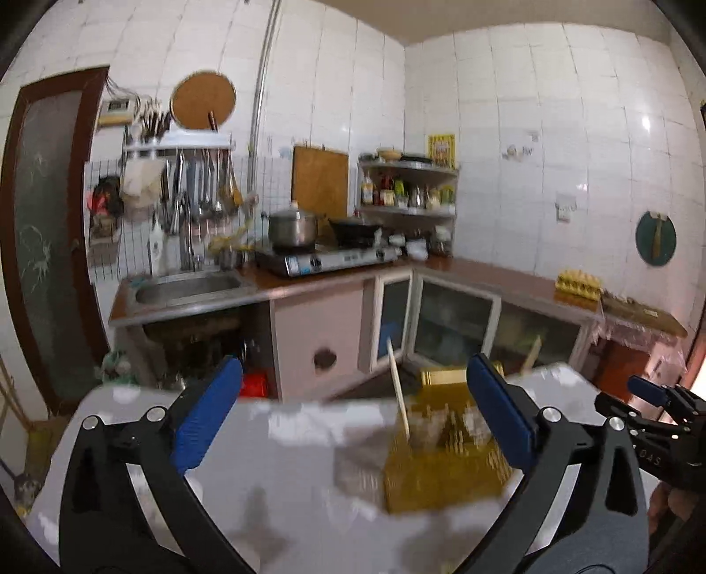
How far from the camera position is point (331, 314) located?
130.6cm

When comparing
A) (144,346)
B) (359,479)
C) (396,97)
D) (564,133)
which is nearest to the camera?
(359,479)

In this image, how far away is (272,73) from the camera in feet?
4.038

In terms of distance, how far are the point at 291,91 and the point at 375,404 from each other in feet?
5.609

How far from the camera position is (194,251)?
1205 millimetres

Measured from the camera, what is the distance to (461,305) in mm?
1409

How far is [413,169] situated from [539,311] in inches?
51.46

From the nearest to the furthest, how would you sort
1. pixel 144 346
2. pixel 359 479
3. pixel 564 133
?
1. pixel 359 479
2. pixel 144 346
3. pixel 564 133

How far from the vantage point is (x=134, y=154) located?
2.736 ft

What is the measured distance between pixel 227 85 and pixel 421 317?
1.783 m

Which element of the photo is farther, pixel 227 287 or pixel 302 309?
pixel 302 309

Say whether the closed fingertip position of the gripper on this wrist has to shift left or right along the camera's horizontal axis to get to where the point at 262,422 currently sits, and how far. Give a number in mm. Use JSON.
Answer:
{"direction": "left", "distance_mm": 138}

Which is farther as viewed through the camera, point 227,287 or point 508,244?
point 508,244

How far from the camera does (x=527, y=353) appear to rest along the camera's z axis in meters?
1.157

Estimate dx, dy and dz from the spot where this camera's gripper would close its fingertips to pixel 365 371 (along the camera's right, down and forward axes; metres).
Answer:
(0.072, 0.495, 1.421)

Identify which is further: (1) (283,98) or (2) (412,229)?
(2) (412,229)

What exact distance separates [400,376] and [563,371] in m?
1.289

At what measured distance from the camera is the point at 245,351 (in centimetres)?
128.8

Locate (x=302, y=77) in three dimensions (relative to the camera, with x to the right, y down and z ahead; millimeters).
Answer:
(-321, -1307, 1371)

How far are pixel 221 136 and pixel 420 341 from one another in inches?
65.71

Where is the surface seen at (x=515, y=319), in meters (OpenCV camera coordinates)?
(0.816, 0.190, 1.193)

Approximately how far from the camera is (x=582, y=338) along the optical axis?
0.892 metres

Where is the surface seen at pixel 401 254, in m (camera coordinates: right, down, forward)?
(0.330, -0.188, 1.843)

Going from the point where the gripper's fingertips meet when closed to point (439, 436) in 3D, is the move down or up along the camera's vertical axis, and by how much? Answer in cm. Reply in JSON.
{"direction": "down", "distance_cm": 15.5}

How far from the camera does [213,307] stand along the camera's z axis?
82.7 centimetres

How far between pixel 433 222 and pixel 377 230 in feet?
2.262

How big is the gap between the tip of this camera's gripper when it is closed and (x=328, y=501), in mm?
257
